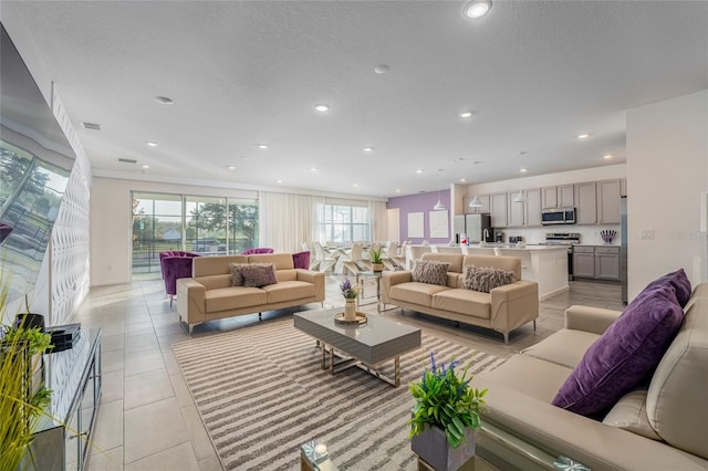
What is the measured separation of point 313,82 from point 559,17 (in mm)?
1974

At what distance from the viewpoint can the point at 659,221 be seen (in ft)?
11.2

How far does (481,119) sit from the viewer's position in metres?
3.88

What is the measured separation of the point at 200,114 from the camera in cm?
357

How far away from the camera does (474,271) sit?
12.2 feet

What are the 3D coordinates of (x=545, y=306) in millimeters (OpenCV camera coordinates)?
(3045, 1132, 4699)

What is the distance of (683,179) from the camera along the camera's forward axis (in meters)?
3.28

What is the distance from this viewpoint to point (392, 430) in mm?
1709

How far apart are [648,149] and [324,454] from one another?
469cm

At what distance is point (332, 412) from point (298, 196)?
8.08m

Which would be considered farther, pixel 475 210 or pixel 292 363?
pixel 475 210

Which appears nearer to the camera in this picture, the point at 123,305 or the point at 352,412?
the point at 352,412

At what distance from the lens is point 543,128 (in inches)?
167

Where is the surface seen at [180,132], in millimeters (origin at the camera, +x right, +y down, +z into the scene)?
(-2450, -1464, 4191)

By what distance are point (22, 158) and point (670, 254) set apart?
18.6ft

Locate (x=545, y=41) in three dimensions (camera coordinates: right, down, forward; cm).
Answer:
(147, -149, 227)

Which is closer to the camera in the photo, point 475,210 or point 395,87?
point 395,87

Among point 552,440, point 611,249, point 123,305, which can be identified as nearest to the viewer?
point 552,440

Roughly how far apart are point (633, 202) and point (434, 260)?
2456mm

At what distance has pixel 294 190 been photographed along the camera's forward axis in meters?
9.36

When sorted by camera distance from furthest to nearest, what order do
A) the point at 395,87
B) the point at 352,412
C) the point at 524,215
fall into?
1. the point at 524,215
2. the point at 395,87
3. the point at 352,412

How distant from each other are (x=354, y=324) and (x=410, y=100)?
2453 millimetres

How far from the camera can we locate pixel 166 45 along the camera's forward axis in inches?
89.8
